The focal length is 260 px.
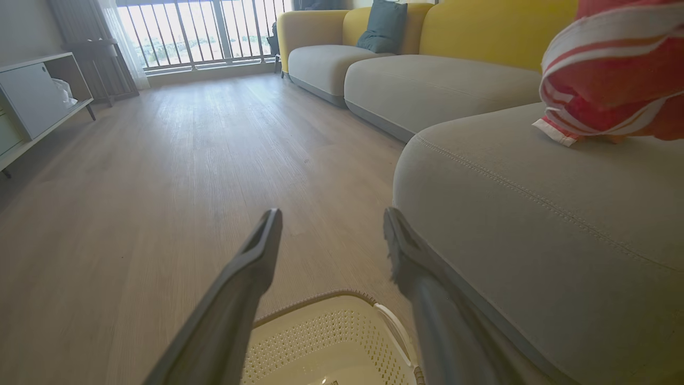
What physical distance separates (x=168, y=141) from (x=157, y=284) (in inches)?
46.90

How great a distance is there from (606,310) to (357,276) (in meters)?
0.48

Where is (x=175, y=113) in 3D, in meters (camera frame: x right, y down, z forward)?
(-1.337, -0.579, 2.114)

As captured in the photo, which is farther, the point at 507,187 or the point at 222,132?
the point at 222,132

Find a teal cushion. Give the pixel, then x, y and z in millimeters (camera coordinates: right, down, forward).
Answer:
[388, 24], at (355, -1174, 1897)

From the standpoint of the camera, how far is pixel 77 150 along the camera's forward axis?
154.9cm

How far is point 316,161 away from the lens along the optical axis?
1.27 meters

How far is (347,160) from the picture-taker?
126.8cm

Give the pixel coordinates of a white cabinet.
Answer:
(37, 91)

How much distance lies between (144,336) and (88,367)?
11.6cm

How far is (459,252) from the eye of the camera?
531mm

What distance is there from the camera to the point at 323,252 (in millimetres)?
768

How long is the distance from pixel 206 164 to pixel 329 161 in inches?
24.29

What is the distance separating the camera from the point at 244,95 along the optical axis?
2527 mm

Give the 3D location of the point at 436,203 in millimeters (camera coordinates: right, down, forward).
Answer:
(208, 41, 565)

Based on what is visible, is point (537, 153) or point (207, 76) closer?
point (537, 153)

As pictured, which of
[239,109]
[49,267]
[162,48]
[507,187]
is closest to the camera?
[507,187]

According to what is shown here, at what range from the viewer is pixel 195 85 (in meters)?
3.08

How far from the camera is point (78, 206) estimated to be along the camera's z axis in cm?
103.9
